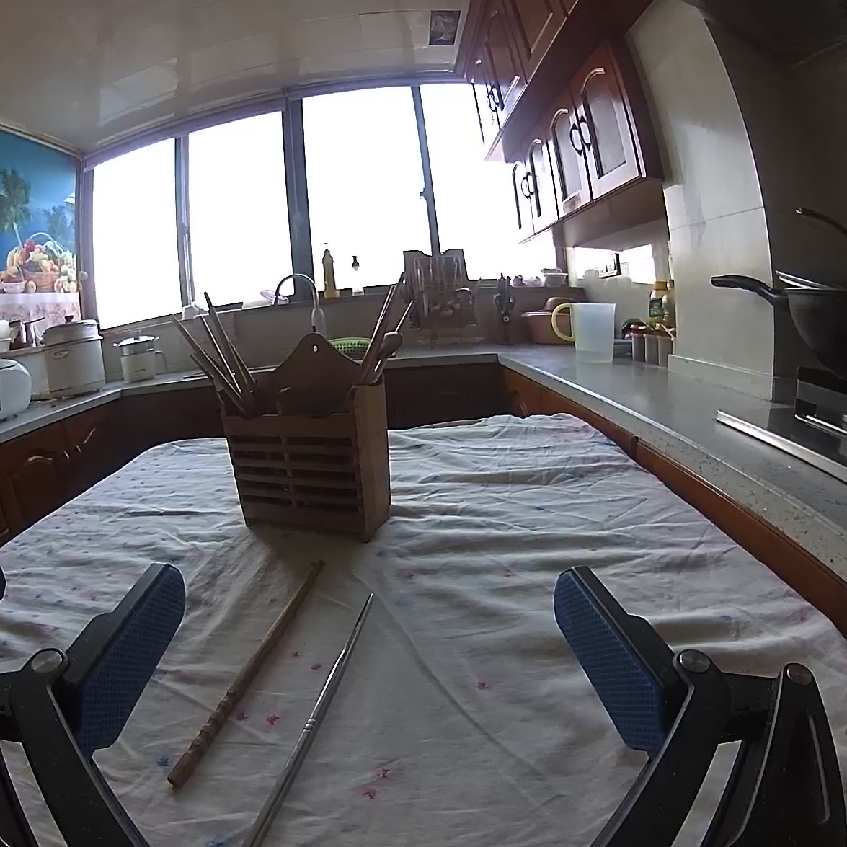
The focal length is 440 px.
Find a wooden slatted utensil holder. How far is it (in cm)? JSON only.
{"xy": [307, 471], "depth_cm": 37.4}
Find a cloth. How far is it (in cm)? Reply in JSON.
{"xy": [467, 751], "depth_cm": 15.7}
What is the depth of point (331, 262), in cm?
183.6
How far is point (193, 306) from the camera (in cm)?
195.6
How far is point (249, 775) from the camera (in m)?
0.15
